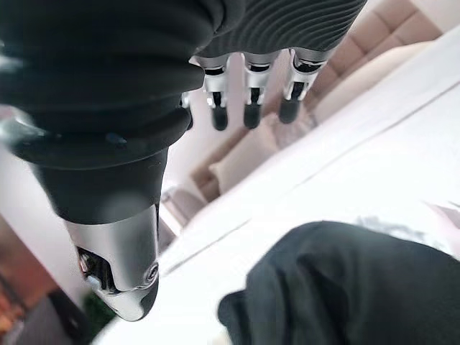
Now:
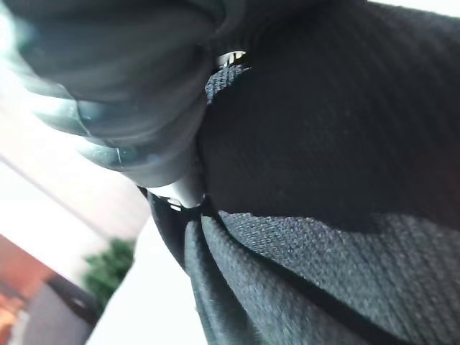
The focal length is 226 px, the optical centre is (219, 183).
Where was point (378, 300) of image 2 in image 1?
out of view
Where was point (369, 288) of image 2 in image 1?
out of view
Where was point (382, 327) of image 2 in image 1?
out of view
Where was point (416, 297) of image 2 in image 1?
out of view
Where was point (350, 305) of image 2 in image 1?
out of view
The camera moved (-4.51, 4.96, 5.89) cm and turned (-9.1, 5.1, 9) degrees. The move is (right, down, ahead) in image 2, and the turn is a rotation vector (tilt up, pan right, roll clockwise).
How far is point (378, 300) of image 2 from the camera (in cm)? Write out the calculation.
Same point in image 1: out of view, so can't triangulate
Depth by eye ≈ 5.7 cm
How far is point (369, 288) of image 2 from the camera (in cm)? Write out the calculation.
Same point in image 1: out of view, so can't triangulate
Depth by eye ≈ 5.9 cm
